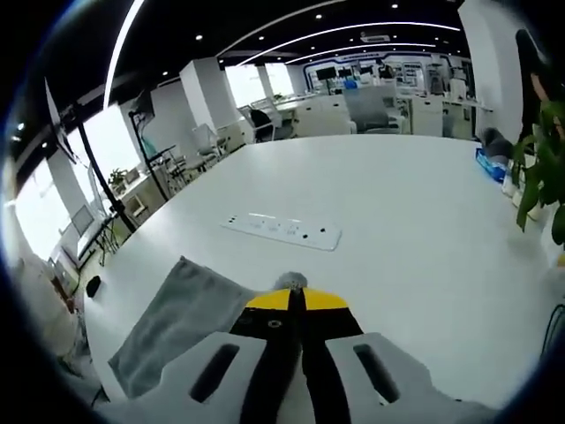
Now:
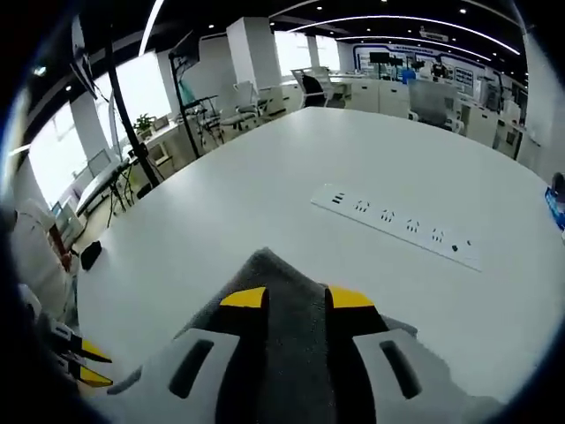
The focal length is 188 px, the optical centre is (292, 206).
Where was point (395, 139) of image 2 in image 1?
[298, 160]
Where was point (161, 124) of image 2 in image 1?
[132, 176]
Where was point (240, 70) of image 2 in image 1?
[197, 112]
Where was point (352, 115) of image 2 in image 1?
[274, 146]
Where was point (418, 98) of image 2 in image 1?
[355, 107]
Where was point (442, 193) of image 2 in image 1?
[316, 195]
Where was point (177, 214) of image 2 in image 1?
[147, 247]
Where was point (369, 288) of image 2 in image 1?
[235, 268]
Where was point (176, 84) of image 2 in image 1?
[139, 140]
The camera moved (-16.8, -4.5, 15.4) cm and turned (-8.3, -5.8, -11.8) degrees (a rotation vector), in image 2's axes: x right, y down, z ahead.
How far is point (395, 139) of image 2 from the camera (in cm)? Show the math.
Match in image 1: (298, 160)
Lens distortion: too large to triangulate
Depth ≈ 44.5 cm
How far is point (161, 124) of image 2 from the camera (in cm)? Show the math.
Match in image 1: (132, 176)
Lens distortion: too large to triangulate
Depth ≈ 206.0 cm
